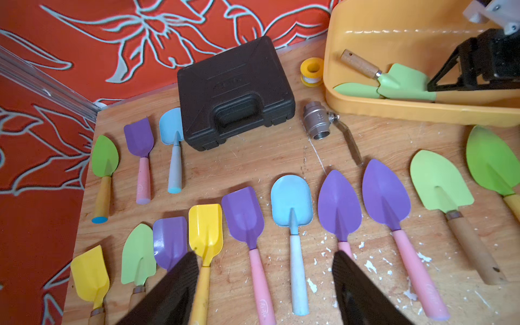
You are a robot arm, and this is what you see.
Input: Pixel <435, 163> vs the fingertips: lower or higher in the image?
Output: Higher
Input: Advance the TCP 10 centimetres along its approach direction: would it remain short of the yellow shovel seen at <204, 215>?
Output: Yes
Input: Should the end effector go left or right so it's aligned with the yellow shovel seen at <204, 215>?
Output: left
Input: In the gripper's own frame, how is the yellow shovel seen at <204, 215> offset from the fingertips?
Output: Left: 11.1 centimetres, down: 16.4 centimetres, forward: 20.2 centimetres
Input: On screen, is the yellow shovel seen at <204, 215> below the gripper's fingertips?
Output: No
